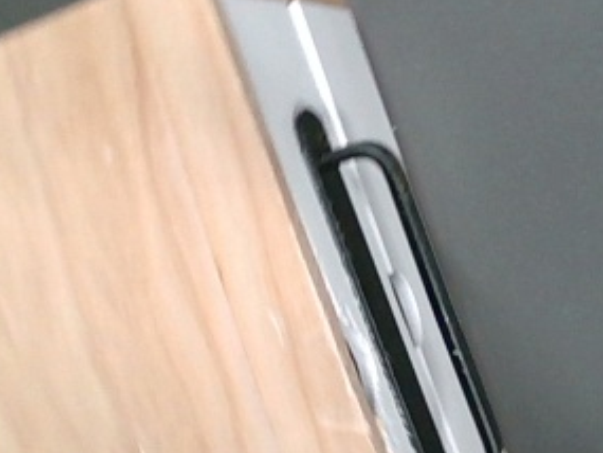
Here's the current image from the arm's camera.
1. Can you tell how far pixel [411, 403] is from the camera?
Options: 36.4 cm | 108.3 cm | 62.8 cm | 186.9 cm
36.4 cm
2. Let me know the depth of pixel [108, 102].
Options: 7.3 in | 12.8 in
12.8 in
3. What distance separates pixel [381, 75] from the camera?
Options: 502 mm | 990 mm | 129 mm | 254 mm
502 mm
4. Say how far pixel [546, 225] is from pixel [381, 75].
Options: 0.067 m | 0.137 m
0.137 m
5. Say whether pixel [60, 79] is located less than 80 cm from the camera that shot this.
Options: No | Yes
Yes
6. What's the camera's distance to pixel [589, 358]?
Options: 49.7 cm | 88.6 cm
49.7 cm
